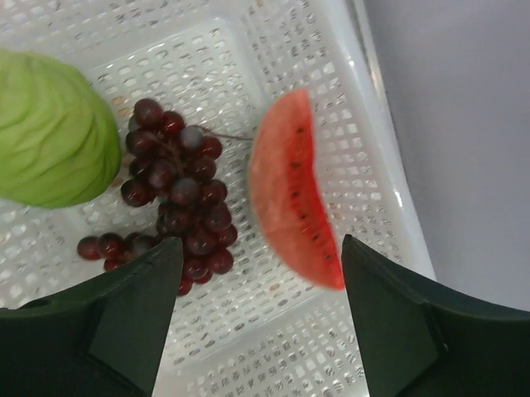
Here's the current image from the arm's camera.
Operator: distance camera the green fruit
Give it in centimeters. A rough figure will do.
Robot: 17 cm from the camera.
Operator: Give the true size of the red slice along its longest axis. Give it in centimeters. A rough figure will do.
Robot: Approximately 14 cm.
Operator: Please compare the red slice and the basket and say which is nearer to the camera.
Robot: The red slice sits closer.
